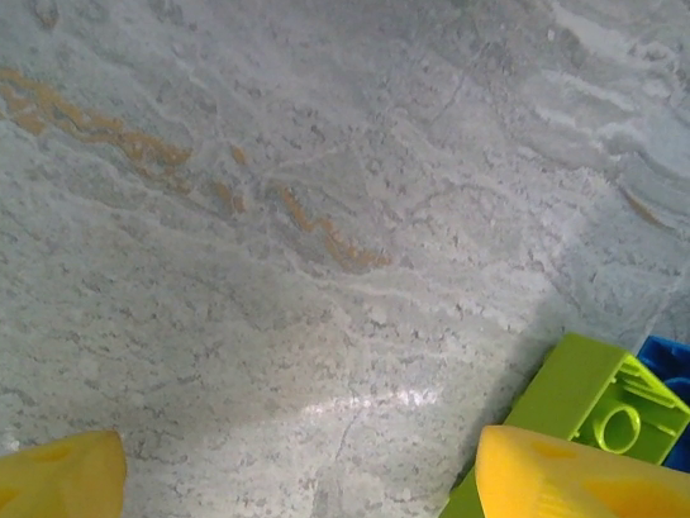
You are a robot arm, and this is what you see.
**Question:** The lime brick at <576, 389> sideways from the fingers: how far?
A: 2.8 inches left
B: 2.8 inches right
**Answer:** B

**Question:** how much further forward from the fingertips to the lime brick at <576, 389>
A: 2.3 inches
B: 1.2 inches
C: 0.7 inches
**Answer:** B

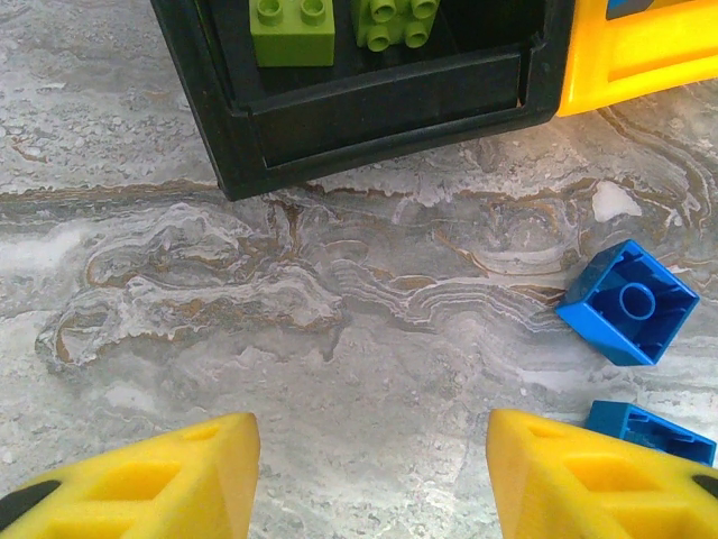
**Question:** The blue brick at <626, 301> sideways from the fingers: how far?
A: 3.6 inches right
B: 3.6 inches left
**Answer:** A

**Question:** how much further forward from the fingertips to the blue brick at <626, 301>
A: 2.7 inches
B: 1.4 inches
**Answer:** A

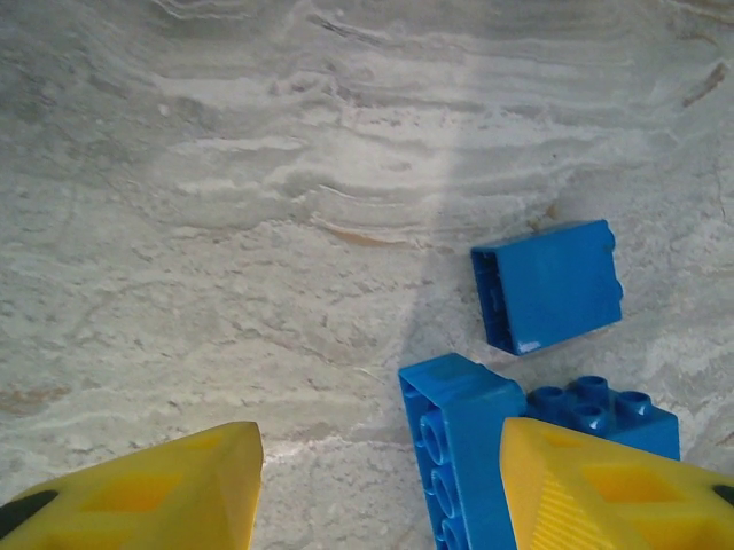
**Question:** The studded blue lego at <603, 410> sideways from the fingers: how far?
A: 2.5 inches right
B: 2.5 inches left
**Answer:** A

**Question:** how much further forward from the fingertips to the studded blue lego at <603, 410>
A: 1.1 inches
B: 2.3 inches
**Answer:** A

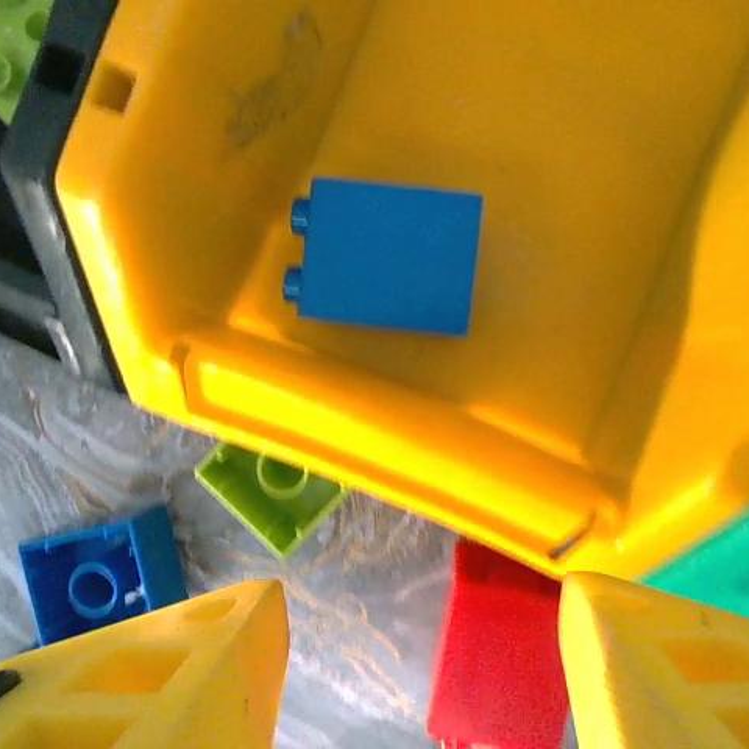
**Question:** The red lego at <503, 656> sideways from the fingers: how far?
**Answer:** 0.7 inches right

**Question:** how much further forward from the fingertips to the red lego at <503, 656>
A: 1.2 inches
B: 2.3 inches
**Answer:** A

